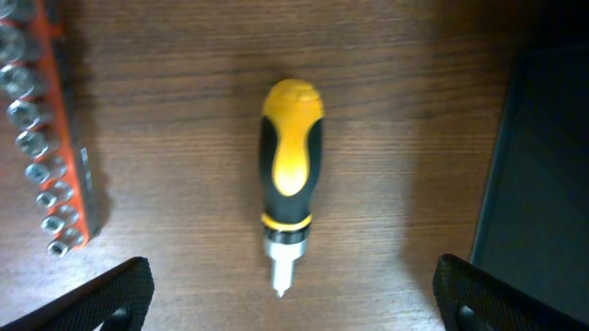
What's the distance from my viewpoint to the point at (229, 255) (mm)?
Approximately 170 millimeters.
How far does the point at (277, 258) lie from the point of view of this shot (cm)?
That's 15 centimeters.
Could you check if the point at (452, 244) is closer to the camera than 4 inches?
No
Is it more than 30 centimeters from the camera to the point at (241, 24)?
No
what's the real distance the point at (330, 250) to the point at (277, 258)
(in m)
Just about 0.04 meters.
